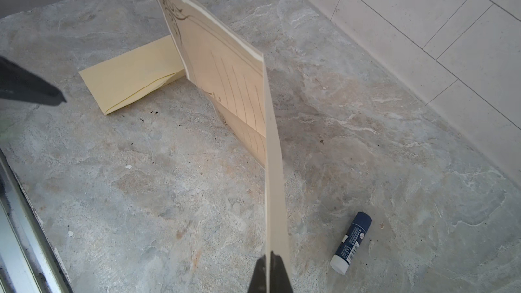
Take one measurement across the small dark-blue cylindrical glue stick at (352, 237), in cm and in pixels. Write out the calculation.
Physical size: about 9.9 cm
Edges: (336, 270), (365, 213)
Size in the image = sqrt((365 - 336)^2 + (270 - 213)^2) = 64 px
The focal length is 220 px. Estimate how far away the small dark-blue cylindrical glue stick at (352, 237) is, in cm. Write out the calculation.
Depth = focal length * physical size / size in the image = 220 * 9.9 / 64 = 34.0 cm
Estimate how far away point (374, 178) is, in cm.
42.5
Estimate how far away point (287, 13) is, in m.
0.58
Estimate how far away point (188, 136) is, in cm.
40.0
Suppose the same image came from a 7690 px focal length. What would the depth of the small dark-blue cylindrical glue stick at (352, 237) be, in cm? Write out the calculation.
Depth = focal length * physical size / size in the image = 7690 * 9.9 / 64 = 1189.5 cm
